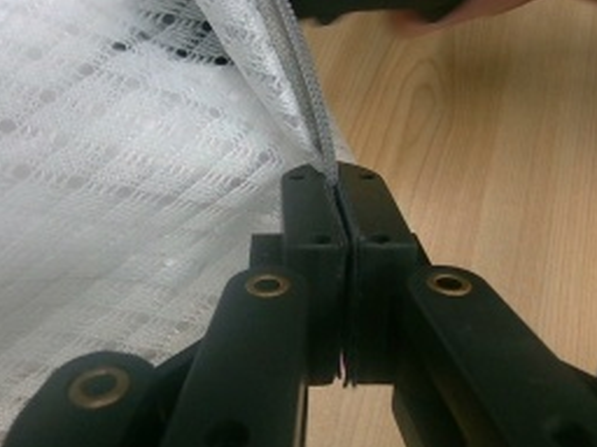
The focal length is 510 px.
The depth at pixel (453, 278) is 7.7 cm.
The depth of pixel (577, 196) is 21.7 cm.
Measured from the camera, pixel (560, 171) is 21.9 cm away.
